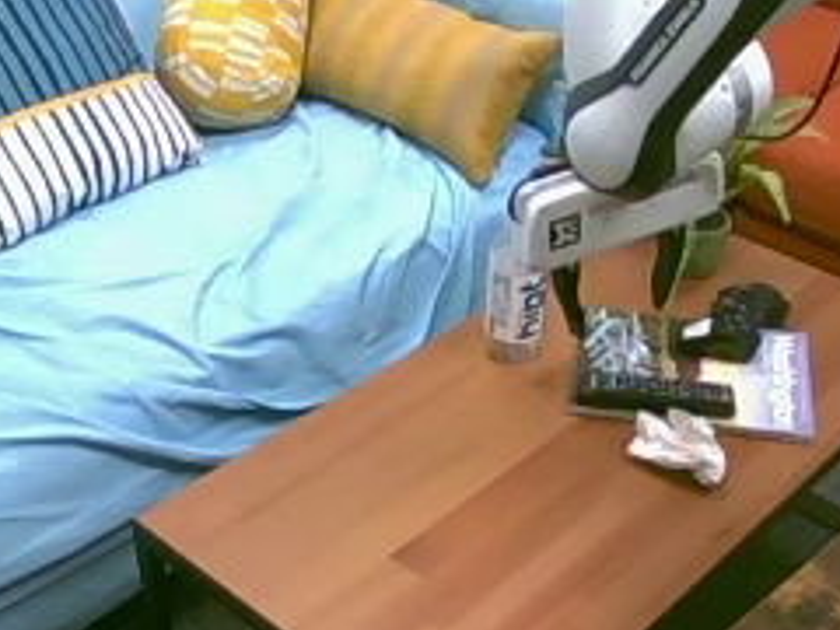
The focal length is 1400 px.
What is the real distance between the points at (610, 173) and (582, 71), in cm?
13.5
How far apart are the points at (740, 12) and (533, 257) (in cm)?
35.3
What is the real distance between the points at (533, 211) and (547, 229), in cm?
2.3
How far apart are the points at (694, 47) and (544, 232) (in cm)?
29.2
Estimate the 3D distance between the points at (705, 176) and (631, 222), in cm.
7.8
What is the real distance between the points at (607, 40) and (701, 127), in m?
0.116
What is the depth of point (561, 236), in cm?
120.8
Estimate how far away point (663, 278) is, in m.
1.299
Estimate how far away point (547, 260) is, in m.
1.217
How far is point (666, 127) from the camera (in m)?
0.984
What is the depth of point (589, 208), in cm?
120.7
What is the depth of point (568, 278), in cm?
124.9
